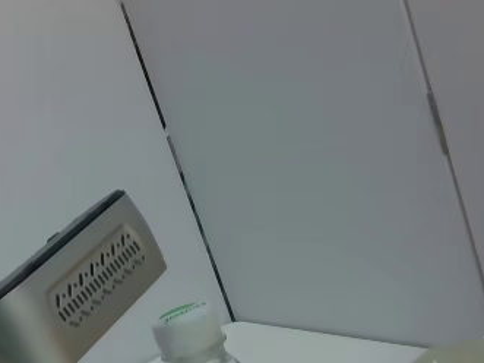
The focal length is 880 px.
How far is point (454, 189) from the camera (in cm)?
65.4
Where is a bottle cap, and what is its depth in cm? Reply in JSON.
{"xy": [186, 330], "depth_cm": 41.6}
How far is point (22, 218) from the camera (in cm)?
93.1
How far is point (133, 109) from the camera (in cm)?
97.3
